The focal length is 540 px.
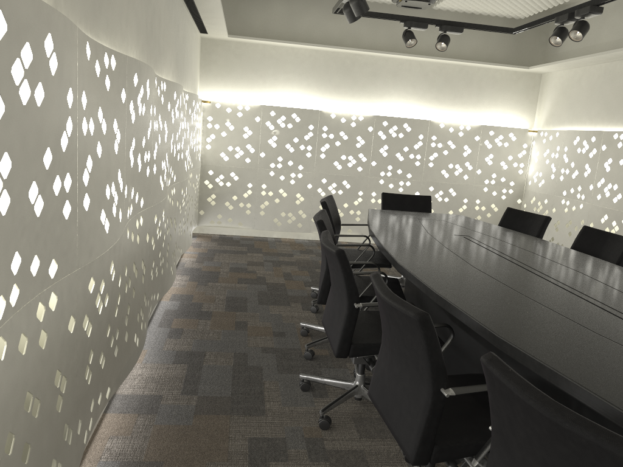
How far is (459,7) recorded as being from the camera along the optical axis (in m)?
5.25

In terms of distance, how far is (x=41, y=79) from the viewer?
1141 millimetres

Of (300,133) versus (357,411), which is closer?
(357,411)

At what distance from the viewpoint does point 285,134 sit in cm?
561

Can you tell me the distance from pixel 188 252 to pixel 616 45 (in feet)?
13.9

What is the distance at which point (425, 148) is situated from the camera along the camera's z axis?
5.82 m

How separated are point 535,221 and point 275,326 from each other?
6.47 feet

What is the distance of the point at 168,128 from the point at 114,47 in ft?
3.71

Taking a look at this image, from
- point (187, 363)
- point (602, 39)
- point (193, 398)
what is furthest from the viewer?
point (602, 39)

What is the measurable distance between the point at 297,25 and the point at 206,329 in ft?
11.9

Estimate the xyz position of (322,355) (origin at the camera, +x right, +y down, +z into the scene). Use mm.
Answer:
(61, 665, 2941)

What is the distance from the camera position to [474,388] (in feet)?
4.75

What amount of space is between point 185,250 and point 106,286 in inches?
109

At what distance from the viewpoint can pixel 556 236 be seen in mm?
5374

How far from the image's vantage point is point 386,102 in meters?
5.82

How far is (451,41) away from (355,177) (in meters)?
1.79

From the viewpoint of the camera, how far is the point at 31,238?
120 centimetres

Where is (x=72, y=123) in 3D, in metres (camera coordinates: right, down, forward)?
(-0.62, -0.29, 1.40)

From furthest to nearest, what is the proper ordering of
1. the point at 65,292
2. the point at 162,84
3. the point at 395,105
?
the point at 395,105, the point at 162,84, the point at 65,292

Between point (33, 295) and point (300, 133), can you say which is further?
point (300, 133)

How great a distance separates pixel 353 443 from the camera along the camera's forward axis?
2131mm

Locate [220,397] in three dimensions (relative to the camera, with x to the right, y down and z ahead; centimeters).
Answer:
(-40, 73, 239)

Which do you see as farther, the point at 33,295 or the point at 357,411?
the point at 357,411
